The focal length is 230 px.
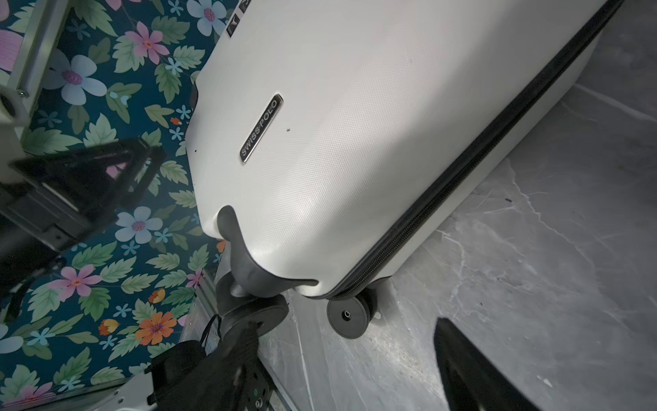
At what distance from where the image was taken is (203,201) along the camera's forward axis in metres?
0.220

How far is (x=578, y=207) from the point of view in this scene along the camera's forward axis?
0.215m

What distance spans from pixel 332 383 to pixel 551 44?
1.378 feet

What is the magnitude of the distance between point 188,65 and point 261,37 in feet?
1.599

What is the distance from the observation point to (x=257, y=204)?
0.537 feet

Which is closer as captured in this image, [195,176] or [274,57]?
[274,57]

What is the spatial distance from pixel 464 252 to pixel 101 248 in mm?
745

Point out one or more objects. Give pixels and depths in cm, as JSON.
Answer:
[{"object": "wheel", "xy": [346, 317], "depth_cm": 30.3}]

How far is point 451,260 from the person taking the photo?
0.273 metres

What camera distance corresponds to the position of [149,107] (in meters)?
0.522

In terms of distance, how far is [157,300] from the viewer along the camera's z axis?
2.065 feet

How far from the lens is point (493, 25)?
109 millimetres

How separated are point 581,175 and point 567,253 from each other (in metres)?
0.071

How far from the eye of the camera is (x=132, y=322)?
1.980 feet

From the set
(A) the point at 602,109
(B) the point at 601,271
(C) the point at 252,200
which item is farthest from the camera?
(A) the point at 602,109

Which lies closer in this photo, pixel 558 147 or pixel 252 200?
pixel 252 200

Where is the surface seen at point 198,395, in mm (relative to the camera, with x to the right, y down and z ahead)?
(-38, 48, 60)

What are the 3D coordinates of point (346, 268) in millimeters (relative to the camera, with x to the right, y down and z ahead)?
(4, 52, 184)
